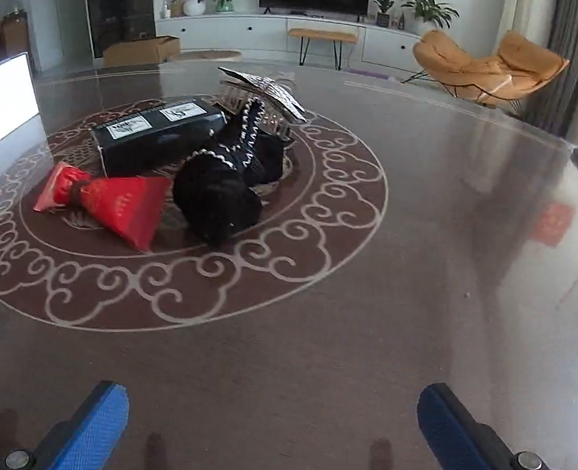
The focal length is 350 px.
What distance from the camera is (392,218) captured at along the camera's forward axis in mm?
215

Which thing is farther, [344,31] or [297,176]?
[344,31]

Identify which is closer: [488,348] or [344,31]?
[488,348]

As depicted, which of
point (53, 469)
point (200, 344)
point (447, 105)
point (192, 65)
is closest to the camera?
point (53, 469)

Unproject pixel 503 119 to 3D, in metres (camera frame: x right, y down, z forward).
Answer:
(0.335, -0.192, 0.454)

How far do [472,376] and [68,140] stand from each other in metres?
0.382

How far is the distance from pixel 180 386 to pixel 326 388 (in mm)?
58

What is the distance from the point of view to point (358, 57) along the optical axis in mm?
2353

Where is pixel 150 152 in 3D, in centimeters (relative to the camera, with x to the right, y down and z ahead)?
(-9.9, -6.3, 23.6)

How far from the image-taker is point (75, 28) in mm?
3319

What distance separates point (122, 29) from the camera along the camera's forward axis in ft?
8.634

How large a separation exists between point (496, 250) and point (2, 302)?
0.995ft

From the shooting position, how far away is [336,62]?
2.402 meters

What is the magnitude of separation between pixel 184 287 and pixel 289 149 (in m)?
0.157

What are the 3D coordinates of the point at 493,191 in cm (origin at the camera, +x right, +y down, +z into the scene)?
(17.5, -4.3, 26.2)

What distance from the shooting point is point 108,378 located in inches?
4.77

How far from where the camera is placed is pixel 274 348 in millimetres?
140

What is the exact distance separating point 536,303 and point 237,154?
0.196m

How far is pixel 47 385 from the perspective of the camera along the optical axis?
114mm

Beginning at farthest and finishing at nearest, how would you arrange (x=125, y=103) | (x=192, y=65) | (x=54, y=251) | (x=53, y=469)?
1. (x=192, y=65)
2. (x=125, y=103)
3. (x=54, y=251)
4. (x=53, y=469)

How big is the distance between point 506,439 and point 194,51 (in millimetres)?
3128

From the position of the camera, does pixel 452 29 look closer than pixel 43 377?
No

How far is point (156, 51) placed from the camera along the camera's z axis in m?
2.360
